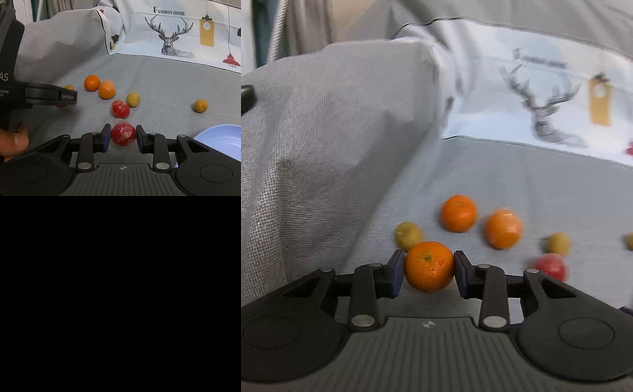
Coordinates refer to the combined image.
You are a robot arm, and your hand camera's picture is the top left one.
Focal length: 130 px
Q: What distance separates the plastic-wrapped red fruit at x=123, y=135 from the camera? I need it in centimetres.
A: Approx. 13.0 cm
Q: Compute the depth of the grey bed at x=169, y=87 in camera coordinates. I need it in centimetres.
A: Approx. 28.2 cm
Q: What is the distance between the camera and the pale blue plate at x=231, y=137? I need it in centimetres.
A: Approx. 14.8 cm
